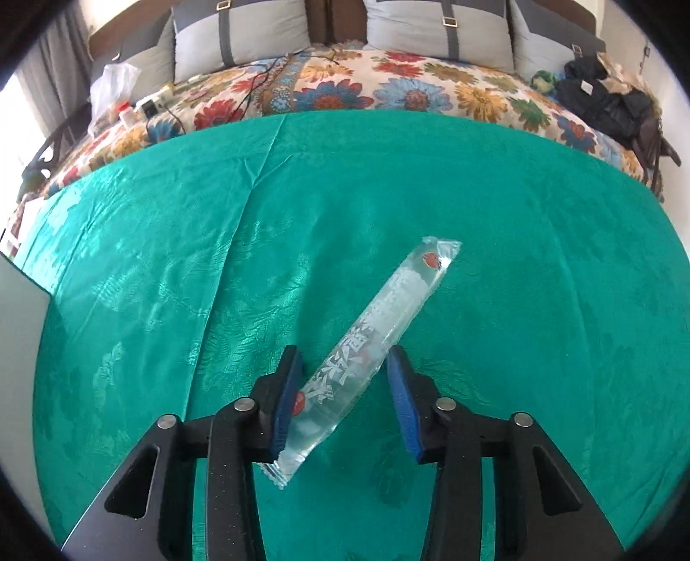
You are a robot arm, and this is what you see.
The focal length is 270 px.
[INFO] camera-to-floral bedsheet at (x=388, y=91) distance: 43.4 centimetres
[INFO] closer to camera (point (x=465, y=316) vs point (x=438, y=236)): point (x=465, y=316)
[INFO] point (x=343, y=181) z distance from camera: 18.2 centimetres
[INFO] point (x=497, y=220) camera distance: 16.0 centimetres
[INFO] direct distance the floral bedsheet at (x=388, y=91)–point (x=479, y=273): 49.0 centimetres
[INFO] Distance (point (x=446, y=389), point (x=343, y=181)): 15.1 centimetres
